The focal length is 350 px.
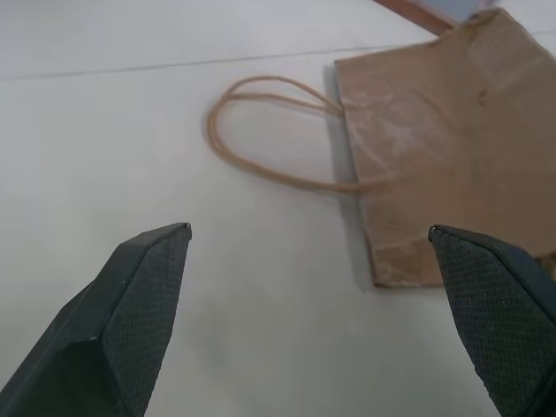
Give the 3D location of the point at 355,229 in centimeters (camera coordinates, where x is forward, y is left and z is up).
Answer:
(22.0, -4.9, -1.3)

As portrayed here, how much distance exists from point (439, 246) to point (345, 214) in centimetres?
12.5

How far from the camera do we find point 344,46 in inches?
13.11

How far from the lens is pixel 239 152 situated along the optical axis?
0.232 meters

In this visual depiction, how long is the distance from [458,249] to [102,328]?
0.269 feet

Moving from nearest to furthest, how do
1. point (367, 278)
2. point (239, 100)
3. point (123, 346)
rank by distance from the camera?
point (123, 346)
point (367, 278)
point (239, 100)

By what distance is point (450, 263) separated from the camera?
0.093 m

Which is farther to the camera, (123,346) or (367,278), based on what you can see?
(367,278)

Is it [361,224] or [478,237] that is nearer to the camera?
[478,237]

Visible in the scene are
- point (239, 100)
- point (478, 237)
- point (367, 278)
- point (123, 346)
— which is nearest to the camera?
point (123, 346)

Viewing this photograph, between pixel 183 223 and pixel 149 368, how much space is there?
0.134 feet

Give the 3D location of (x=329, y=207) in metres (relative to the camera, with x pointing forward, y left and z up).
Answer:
(0.224, -0.033, 0.001)

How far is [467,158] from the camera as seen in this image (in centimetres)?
22.0

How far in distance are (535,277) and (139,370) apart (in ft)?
0.261

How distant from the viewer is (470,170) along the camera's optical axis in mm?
215

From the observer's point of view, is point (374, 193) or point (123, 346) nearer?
point (123, 346)

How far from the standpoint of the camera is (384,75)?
27.2cm

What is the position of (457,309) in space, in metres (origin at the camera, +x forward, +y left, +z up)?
(0.088, -0.046, -0.026)

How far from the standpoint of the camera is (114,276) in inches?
2.62

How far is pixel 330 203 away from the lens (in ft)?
0.742

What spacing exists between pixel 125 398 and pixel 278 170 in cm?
18.1

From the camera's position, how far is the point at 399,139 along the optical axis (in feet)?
0.779

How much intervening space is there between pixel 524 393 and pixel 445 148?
19.0 cm
